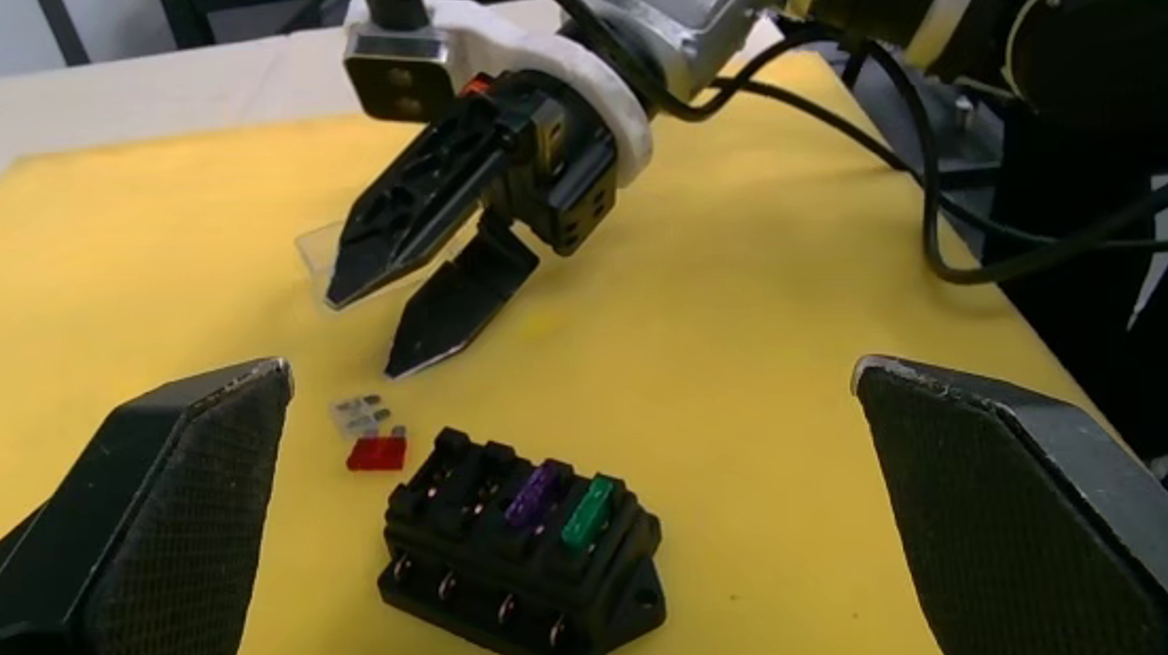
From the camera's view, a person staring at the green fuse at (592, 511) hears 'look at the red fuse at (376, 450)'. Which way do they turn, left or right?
left

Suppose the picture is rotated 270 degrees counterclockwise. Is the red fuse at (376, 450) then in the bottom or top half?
top

